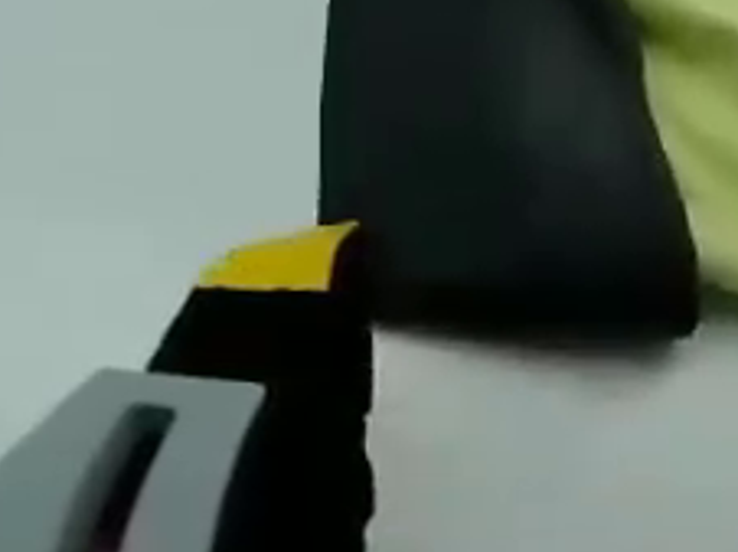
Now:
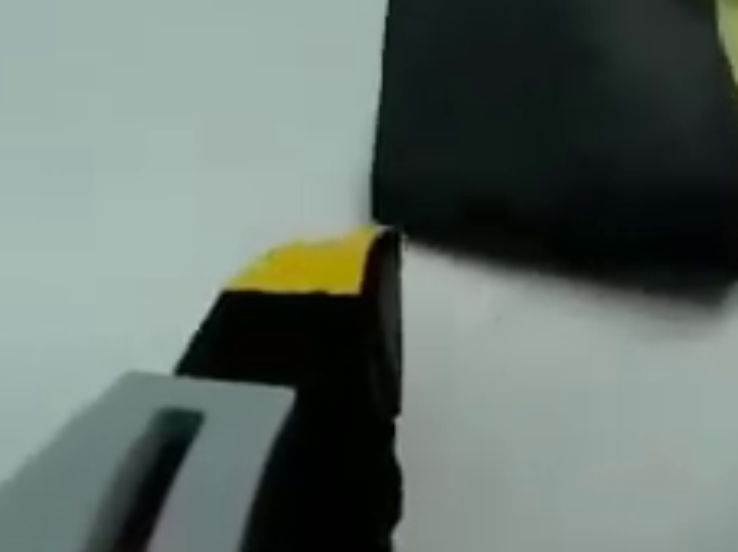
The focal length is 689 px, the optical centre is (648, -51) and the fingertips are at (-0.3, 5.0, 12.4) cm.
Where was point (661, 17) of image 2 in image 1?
[585, 82]
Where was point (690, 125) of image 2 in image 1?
[615, 189]
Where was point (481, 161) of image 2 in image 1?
[411, 238]
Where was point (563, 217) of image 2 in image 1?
[497, 281]
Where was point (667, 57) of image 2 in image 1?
[591, 122]
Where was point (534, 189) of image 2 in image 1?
[462, 264]
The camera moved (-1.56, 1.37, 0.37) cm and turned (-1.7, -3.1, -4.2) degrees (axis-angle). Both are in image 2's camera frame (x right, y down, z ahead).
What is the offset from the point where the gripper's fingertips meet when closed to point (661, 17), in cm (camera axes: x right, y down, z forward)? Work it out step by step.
Same point in image 1: (585, 82)
Lens distortion: small
Without the rotation = (585, 82) rotated by (1.7, 3.1, 4.2) degrees = (614, 57)
Disparity in x = 614 - 661 = -47 px
Pixels from centre = 614 - 648 = -34 px
Depth = (focal length * move right - pixels from centre * move ahead) / disparity = (689 * (-1.56) - (-34) * 0.37) / (-47) = (-1074.84 - (-12.58)) / (-47) = -1062.26 / (-47) = 22.6 cm
Right of the camera = (x - centre x) * depth / focal length = (661 - 648) * 22.6 / 689 = 0.4 cm
Down from the camera = (y - centre y) * depth / focal length = (17 - (-51)) * 22.6 / 689 = 2.2 cm
From the fingertips = (right, down, depth) - fingertips = (0.4, 2.2, 22.6) - (-0.3, 5.0, 12.4) = (0.7, -2.8, 10.2) cm
Between the fingers? no
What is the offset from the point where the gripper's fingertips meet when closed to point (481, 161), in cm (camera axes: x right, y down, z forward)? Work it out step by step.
Same point in image 1: (411, 238)
Lens distortion: too large to triangulate
Depth: about 15.6 cm
Right of the camera: about -4.0 cm
Down from the camera: about 5.1 cm
From the fingertips = (right, down, depth) - fingertips = (-4.0, 5.1, 15.6) - (-0.3, 5.0, 12.4) = (-3.7, 0.1, 3.2) cm
Between the fingers? no
